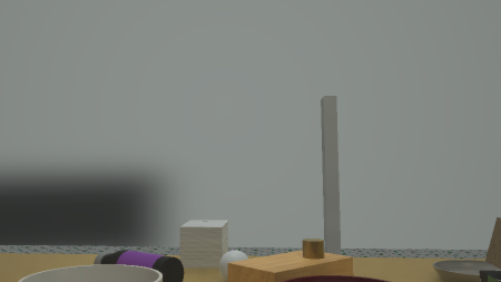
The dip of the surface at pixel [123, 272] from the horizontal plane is 88 deg.
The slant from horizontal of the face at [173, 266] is 90 deg.
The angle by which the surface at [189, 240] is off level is 90 deg.
